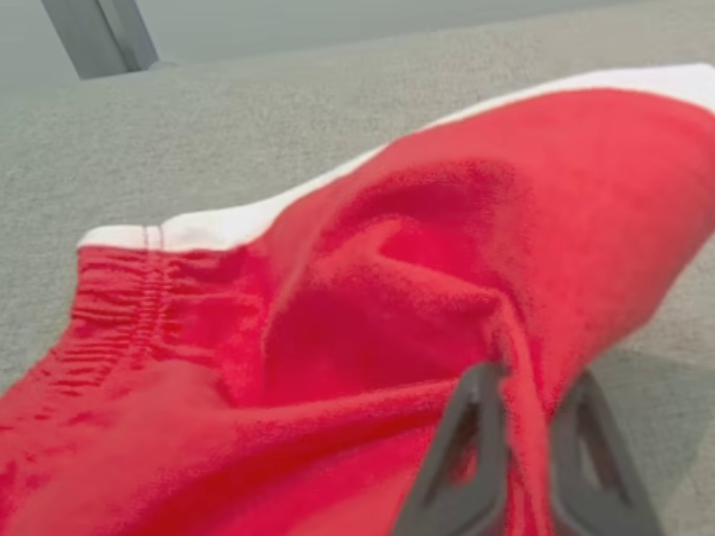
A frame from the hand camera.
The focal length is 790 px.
Of the surface at (119,150) and the surface at (45,257), the more distant from the viewpoint is the surface at (119,150).
Seen from the camera, the surface at (535,215) lies at a depth of 10.7 centimetres.
From the viewpoint of this photo, the surface at (151,121) is 32.7 centimetres away.
From the surface at (696,8) to the surface at (119,150) it is 24.7 centimetres.
